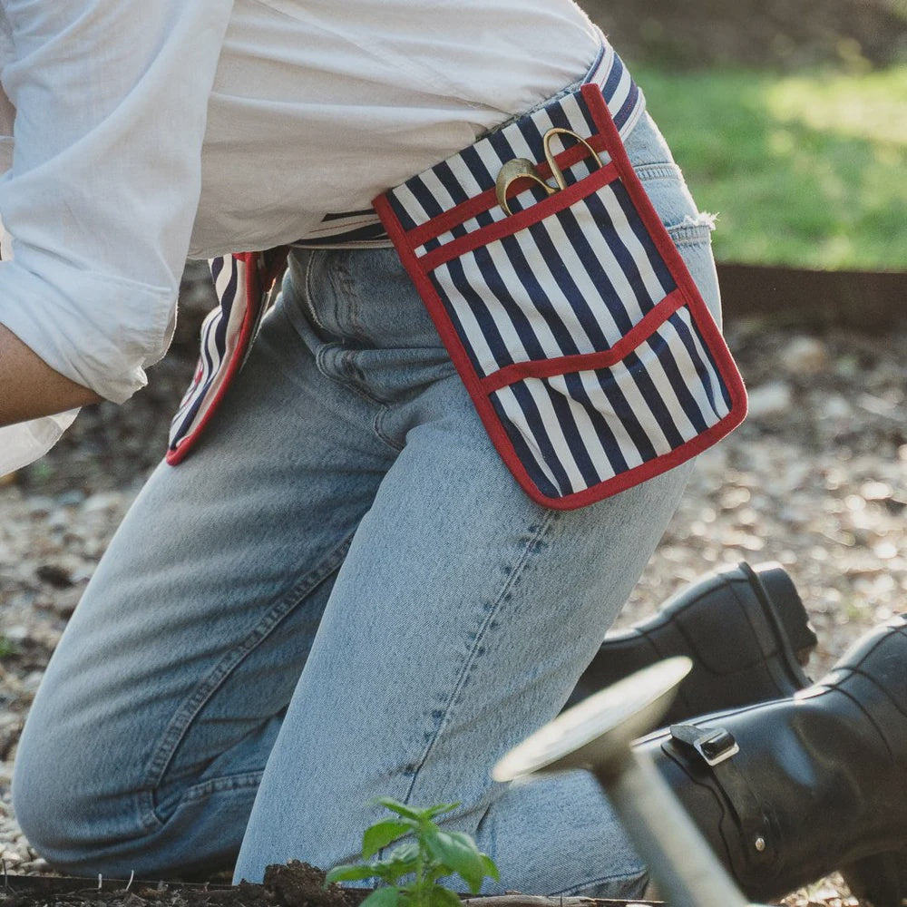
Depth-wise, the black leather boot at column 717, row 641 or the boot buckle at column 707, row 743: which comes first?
Of the black leather boot at column 717, row 641 and the boot buckle at column 707, row 743, nearest the camera position is the boot buckle.
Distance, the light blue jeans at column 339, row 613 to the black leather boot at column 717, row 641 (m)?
Between the light blue jeans at column 339, row 613 and the black leather boot at column 717, row 641, the distance is 0.35 m.
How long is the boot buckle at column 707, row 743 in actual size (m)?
The overall length of the boot buckle at column 707, row 743 works out to 0.04 m.
